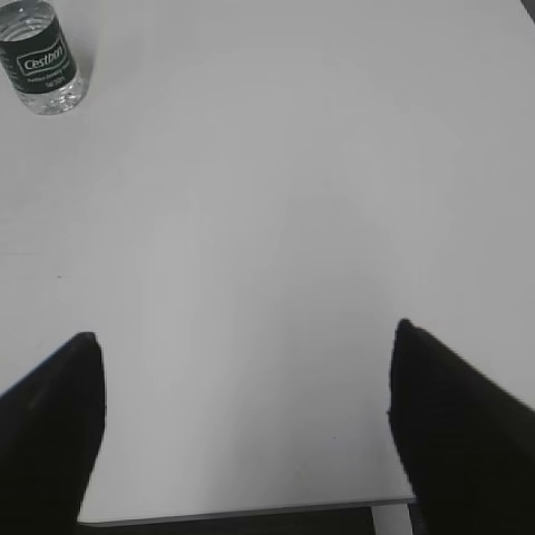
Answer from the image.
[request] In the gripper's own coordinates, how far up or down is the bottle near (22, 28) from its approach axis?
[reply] Up by 2.0 in.
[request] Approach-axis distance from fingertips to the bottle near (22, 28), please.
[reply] 14.9 in.
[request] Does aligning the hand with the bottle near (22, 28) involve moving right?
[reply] No.
